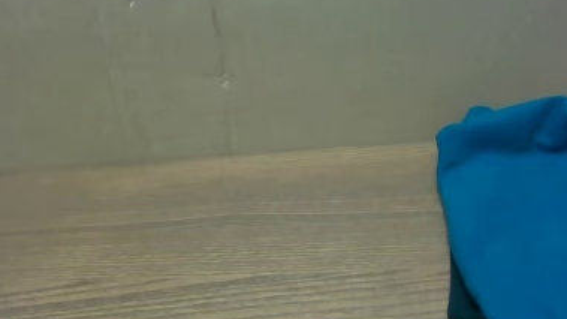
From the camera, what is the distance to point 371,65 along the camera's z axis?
0.599 meters

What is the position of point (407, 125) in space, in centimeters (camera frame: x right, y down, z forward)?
(15.5, -4.3, 62.6)

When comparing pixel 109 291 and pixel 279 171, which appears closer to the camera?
pixel 109 291

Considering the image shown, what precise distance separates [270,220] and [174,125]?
0.225 meters

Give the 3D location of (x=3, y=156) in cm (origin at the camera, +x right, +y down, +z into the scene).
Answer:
(-39.7, -0.5, 65.7)

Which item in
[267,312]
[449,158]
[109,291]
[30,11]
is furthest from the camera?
[30,11]

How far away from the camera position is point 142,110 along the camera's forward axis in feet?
2.056

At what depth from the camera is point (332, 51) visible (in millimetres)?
594

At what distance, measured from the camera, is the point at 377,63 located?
598 millimetres

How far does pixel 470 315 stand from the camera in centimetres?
33.9

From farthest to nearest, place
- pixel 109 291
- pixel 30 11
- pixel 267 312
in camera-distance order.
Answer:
pixel 30 11
pixel 109 291
pixel 267 312

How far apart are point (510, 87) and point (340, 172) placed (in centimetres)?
23.4

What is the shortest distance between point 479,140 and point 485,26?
0.146 m

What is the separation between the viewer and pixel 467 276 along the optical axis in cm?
35.9

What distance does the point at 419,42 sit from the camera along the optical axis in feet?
1.927

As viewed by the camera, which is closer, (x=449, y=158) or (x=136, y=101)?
(x=449, y=158)

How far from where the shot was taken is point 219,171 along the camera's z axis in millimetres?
601

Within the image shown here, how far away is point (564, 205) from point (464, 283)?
0.139 metres

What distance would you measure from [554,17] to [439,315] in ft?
1.317

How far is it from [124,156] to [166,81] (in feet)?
0.408

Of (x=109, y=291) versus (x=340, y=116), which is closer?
(x=109, y=291)

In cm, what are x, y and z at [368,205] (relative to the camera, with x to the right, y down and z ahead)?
(8.5, 4.7, 49.6)

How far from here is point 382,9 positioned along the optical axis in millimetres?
574
